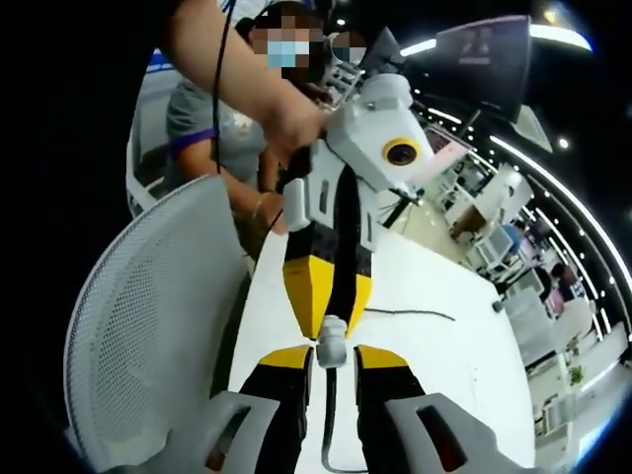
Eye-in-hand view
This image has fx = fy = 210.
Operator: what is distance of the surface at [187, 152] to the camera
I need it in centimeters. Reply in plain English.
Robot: Roughly 39.0 centimetres.
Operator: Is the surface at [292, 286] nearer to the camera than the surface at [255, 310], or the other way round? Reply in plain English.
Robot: The surface at [292, 286] is closer to the camera.
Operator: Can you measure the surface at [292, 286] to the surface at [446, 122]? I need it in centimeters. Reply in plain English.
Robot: Around 624.1 centimetres, point to point.
